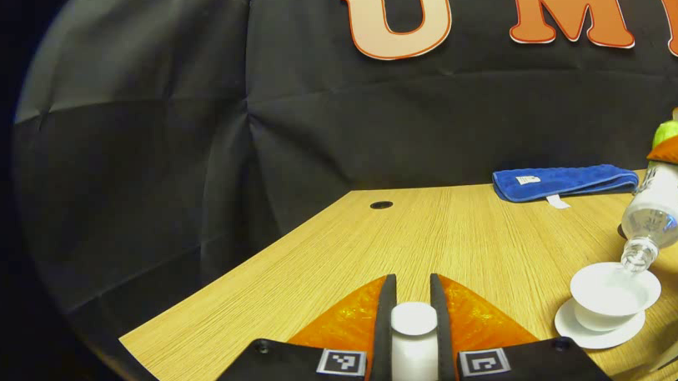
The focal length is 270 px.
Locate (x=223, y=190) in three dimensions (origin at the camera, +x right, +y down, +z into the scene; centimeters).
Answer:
(-31.3, 0.7, 66.9)

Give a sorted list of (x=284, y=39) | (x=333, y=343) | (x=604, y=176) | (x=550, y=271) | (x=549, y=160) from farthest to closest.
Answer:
(x=284, y=39)
(x=549, y=160)
(x=604, y=176)
(x=550, y=271)
(x=333, y=343)

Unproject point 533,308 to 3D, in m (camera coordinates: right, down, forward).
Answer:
(0.186, 0.148, 0.197)

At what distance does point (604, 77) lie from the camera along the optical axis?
348 millimetres

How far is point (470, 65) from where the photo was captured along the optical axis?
20.66 inches

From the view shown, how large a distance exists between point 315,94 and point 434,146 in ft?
1.230

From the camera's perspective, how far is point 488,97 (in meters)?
0.541

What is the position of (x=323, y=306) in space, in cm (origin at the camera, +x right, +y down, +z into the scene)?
(-2.7, 15.4, 28.9)

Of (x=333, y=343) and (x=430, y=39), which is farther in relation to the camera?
(x=430, y=39)

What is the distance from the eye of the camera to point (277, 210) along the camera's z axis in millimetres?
841

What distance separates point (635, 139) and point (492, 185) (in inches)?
18.15

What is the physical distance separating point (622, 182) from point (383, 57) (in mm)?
695

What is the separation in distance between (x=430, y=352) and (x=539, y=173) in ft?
2.086

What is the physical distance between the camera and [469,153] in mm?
625

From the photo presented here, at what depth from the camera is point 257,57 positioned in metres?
0.674

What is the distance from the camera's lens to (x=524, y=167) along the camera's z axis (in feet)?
1.859

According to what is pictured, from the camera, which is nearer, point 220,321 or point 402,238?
point 220,321

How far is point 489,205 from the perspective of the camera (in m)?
0.512

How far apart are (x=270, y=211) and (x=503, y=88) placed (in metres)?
0.776

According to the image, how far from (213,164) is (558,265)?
74.2cm

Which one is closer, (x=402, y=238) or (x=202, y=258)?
(x=402, y=238)

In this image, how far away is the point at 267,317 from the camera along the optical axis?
10.83 inches

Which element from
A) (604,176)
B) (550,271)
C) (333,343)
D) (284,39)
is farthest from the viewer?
(284,39)
